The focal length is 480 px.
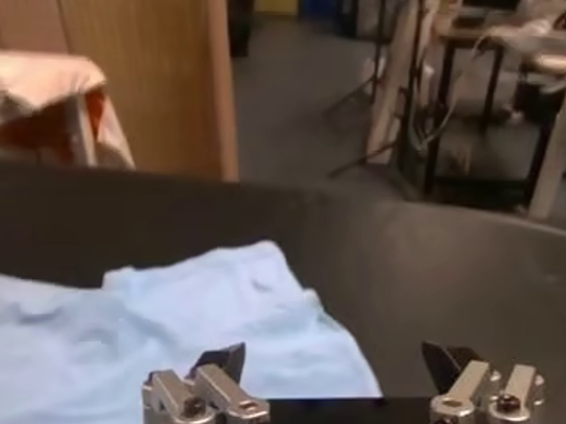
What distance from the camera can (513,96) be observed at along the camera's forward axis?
3497mm

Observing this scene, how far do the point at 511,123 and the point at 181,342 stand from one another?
3.43 metres

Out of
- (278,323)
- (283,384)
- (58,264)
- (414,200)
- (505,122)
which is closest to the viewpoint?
(283,384)

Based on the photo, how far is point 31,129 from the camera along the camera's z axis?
125.8cm

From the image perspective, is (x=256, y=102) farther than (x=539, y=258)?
Yes

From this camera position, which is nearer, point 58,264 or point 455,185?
point 58,264

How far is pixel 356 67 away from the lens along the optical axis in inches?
180.55

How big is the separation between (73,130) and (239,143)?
1732mm

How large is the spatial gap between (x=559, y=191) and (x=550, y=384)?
7.819ft

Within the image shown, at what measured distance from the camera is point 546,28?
5.564ft

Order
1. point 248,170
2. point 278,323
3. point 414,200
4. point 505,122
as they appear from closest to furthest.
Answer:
point 278,323 → point 414,200 → point 248,170 → point 505,122

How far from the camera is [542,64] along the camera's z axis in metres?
1.28

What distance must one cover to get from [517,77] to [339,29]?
3023mm

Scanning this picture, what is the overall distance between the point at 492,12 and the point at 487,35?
0.86 meters

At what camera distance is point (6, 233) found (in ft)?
1.67

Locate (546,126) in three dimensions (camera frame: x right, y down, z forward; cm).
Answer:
(117.4, -38.0, 206.5)

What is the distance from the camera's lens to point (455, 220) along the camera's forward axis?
0.53m

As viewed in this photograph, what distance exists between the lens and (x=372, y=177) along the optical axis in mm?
2473

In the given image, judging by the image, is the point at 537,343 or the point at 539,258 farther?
the point at 539,258

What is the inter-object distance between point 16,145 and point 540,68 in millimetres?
1421

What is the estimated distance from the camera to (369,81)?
3.51m

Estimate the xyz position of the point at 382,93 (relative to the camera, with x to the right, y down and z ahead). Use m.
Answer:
(0.542, -0.636, 2.576)

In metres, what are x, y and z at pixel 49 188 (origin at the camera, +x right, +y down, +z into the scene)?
(-0.282, -0.027, 0.597)
